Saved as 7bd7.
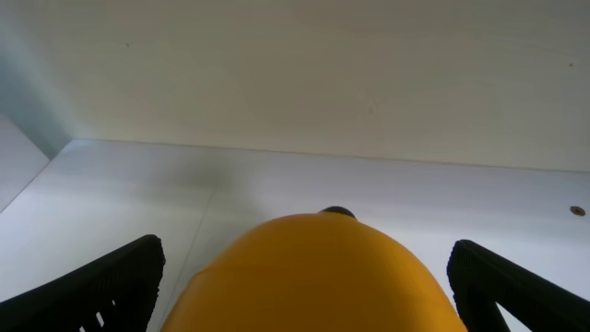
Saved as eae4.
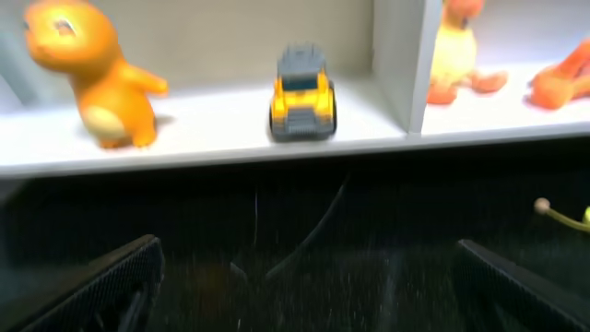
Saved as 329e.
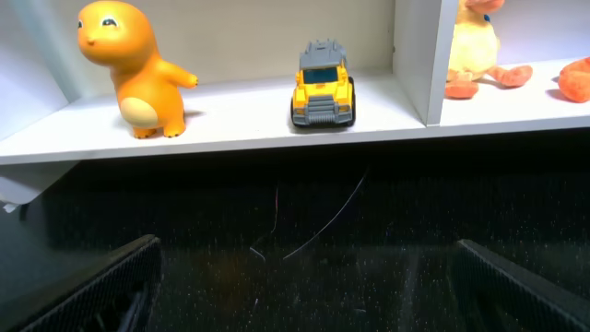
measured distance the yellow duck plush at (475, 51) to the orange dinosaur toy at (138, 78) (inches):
13.8
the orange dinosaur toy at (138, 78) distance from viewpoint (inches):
11.3
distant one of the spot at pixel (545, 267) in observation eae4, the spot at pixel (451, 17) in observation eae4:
spot at pixel (451, 17) in observation eae4
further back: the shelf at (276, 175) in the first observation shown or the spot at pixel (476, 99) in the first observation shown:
shelf at (276, 175) in the first observation shown
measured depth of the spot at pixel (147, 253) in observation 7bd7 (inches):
3.5
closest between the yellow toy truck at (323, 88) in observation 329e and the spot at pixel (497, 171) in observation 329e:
yellow toy truck at (323, 88) in observation 329e
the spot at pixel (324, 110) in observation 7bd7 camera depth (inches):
8.1
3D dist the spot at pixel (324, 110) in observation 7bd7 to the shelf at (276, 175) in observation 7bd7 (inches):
2.4
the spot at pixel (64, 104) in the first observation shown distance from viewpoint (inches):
9.9
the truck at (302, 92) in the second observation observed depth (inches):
10.6
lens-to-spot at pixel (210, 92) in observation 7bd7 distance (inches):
8.3
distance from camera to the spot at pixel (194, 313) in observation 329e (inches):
10.1
